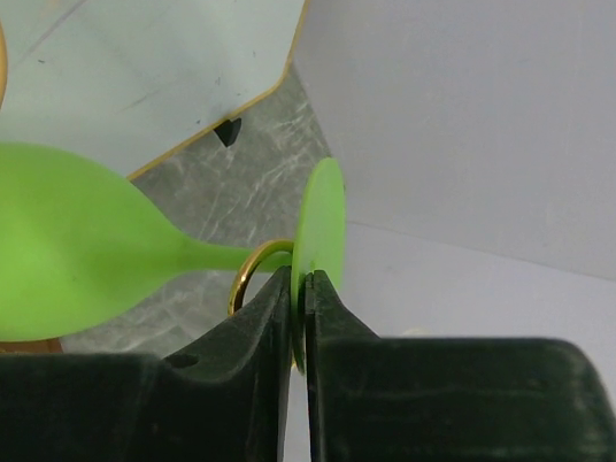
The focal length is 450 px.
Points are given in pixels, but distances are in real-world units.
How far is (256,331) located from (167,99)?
0.906 feet

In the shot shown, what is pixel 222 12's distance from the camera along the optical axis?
313mm

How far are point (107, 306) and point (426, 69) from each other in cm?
37.6

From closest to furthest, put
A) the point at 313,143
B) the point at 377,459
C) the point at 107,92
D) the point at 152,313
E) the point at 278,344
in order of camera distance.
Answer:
1. the point at 377,459
2. the point at 278,344
3. the point at 107,92
4. the point at 152,313
5. the point at 313,143

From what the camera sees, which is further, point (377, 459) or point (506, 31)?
point (506, 31)

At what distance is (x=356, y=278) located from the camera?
63.0 centimetres

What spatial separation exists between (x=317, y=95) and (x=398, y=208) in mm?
191

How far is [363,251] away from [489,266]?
173mm

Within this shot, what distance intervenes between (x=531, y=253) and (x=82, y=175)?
1.724 ft

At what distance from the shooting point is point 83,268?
15.8 cm

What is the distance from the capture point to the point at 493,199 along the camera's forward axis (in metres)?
0.519

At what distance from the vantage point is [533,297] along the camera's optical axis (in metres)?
0.529

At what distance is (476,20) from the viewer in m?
0.373

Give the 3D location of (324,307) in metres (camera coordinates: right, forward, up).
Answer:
(0.004, 0.109, -0.018)

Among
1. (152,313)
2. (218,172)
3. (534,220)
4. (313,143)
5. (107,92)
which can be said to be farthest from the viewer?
(313,143)

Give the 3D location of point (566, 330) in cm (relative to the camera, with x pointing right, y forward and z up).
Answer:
(28.7, 49.4, -11.0)

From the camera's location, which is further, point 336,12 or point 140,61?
point 336,12

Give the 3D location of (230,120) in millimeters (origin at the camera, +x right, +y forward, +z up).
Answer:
(-74, 432, 106)

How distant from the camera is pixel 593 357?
18.43 inches

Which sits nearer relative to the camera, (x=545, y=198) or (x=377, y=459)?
(x=377, y=459)

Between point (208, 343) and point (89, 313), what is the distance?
0.104 metres

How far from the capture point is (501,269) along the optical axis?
1.856 feet

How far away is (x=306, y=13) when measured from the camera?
0.455m
